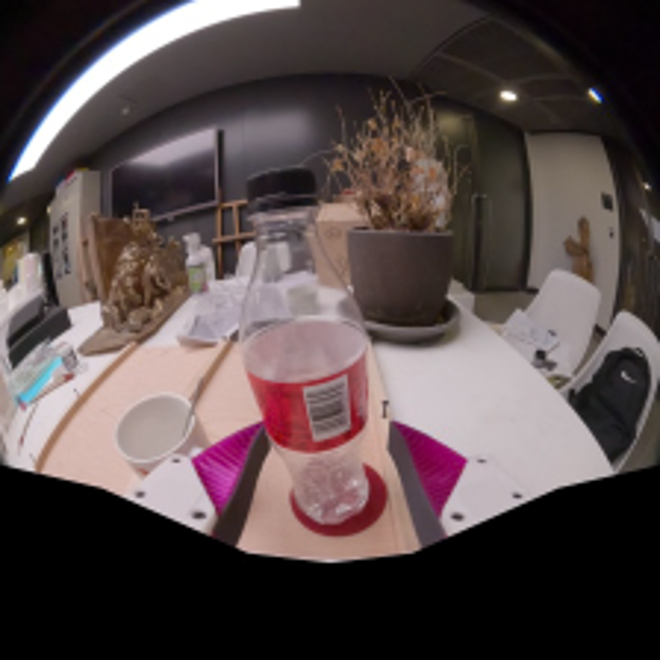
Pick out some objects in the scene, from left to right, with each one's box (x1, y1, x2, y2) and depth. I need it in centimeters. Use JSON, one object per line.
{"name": "bronze statue", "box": [103, 209, 186, 333], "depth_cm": 60.2}
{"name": "black television", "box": [112, 130, 221, 221], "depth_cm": 187.4}
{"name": "white cup", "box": [115, 395, 209, 474], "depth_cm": 20.6}
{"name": "white chair", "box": [236, 242, 256, 280], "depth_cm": 166.7}
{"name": "red round coaster", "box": [289, 466, 389, 536], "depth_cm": 19.6}
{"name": "cardboard box", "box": [318, 203, 368, 286], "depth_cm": 74.5}
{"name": "gray plant pot", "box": [348, 230, 454, 327], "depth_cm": 43.2}
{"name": "gray plant saucer", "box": [365, 301, 460, 345], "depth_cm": 51.9}

